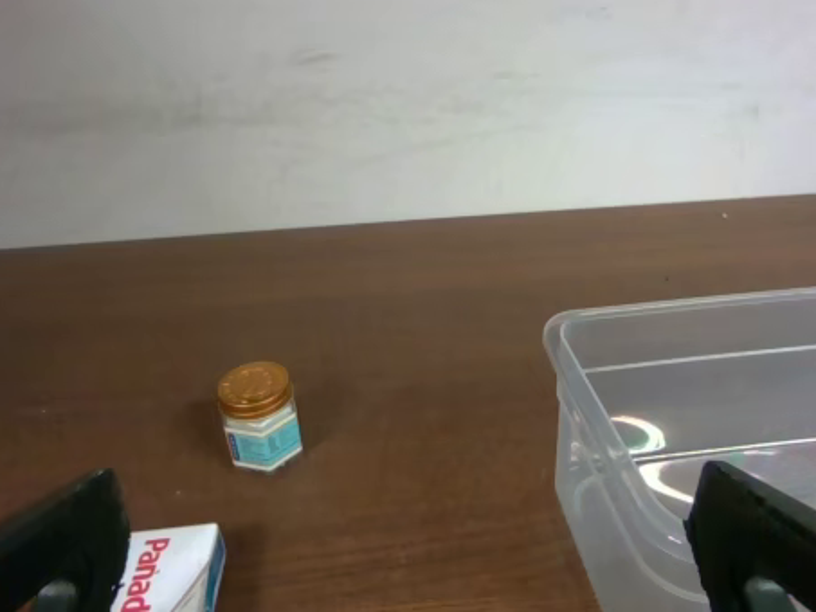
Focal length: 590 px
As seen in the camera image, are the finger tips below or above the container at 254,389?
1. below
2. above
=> 1
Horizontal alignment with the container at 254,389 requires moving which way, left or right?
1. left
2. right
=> 1
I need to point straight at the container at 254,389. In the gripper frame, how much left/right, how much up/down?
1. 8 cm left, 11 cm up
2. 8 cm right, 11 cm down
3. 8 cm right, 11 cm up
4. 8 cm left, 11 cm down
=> 4
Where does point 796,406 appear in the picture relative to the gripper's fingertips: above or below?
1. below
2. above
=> 2
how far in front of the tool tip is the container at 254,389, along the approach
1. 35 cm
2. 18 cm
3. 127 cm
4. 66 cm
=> 2
